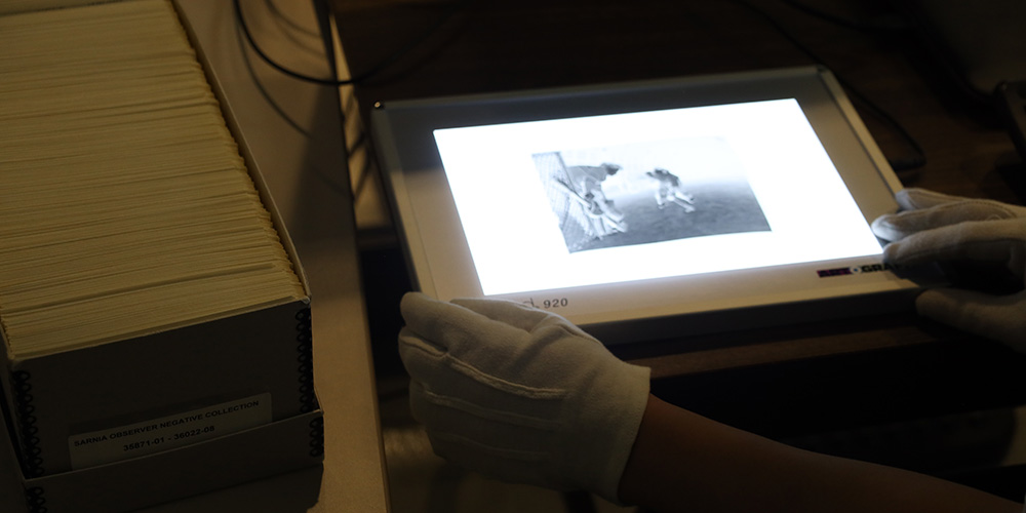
> Tell me how far into the scene the black and white negative image sits, measured from the camera. Measure in cm.
65.2 cm
> Which of the white cotton glove seen at 520,393 or pixel 976,7 is the shorter distance from the camera?
the white cotton glove seen at 520,393
> Depth to the light box seen at 646,203, please. Measure in cm.
64.7 cm
